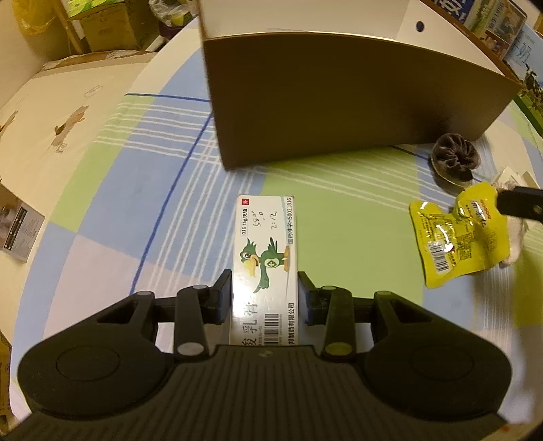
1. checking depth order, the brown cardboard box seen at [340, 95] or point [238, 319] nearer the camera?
point [238, 319]
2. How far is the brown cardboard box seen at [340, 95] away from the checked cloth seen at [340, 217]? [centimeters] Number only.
8.7
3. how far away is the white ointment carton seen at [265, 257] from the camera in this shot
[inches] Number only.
5.2
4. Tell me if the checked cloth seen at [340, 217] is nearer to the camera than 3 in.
No
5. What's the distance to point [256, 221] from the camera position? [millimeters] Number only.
139
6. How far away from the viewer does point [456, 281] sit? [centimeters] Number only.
17.4
